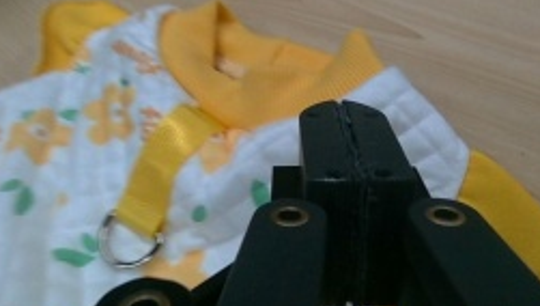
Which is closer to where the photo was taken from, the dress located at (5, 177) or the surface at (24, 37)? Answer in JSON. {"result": "dress located at (5, 177)"}
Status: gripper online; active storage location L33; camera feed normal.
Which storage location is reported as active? The active storage location is L33.
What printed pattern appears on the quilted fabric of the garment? A floral pattern with leaves
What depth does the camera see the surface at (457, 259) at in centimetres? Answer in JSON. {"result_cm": 6}
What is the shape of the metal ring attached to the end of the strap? A D shape
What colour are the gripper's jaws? Black
